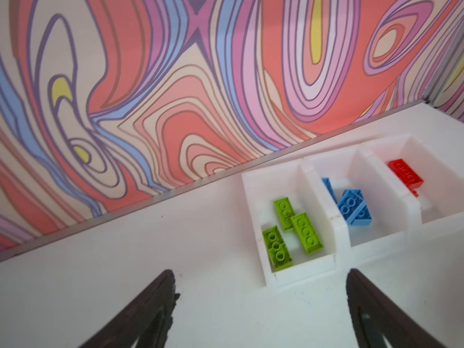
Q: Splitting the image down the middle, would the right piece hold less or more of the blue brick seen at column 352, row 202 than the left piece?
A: more
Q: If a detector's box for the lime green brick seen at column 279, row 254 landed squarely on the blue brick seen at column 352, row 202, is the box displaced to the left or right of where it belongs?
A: right
